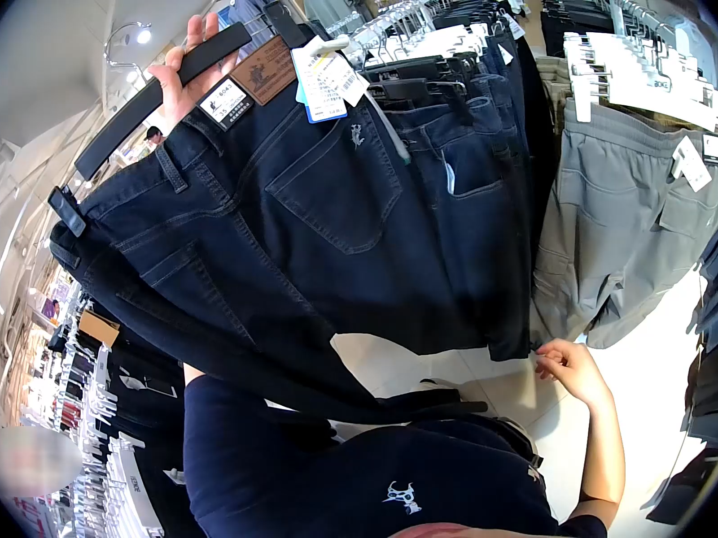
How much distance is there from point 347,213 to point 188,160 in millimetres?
203

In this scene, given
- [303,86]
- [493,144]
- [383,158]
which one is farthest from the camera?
[383,158]

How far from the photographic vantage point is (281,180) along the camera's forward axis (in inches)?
10.91

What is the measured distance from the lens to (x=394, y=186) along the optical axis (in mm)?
377

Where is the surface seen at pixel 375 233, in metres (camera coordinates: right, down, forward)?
(0.024, -0.051, 0.394)

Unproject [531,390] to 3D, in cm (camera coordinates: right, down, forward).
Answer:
(78.8, 57.0, 99.3)

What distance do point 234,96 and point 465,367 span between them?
1356 mm

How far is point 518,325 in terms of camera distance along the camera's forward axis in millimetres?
670

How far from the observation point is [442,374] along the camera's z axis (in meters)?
1.257

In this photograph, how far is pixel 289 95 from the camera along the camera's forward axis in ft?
0.777

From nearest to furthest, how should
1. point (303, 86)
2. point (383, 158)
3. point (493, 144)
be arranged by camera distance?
point (303, 86) < point (493, 144) < point (383, 158)

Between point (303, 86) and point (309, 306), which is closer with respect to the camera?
point (303, 86)

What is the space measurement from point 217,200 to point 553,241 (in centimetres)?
54.4

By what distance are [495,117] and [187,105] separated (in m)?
0.329

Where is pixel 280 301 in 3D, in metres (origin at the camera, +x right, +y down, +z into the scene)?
(-0.097, 0.041, 0.331)

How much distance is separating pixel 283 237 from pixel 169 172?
152mm

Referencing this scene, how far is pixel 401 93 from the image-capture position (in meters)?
0.346

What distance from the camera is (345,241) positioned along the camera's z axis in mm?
362

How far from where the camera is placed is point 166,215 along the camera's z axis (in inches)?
8.49

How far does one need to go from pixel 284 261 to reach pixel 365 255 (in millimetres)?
124

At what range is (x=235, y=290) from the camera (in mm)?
278
